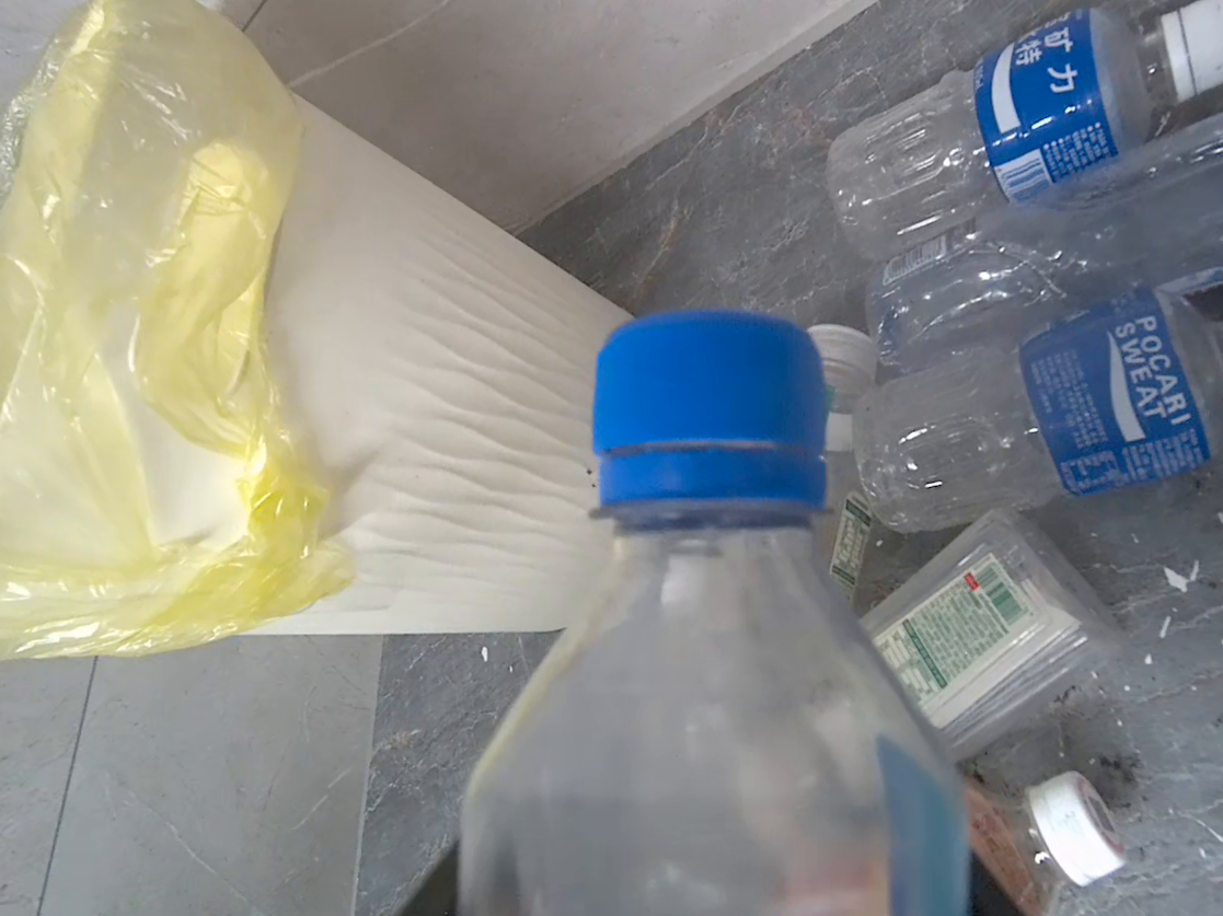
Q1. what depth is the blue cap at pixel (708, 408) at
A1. Close to 7.7 centimetres.

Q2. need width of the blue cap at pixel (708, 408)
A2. Probably around 2.6 centimetres.

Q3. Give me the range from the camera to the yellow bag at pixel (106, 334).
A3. The depth is 22.5 centimetres.

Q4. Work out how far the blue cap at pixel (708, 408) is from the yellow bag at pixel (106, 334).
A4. 23.9 centimetres

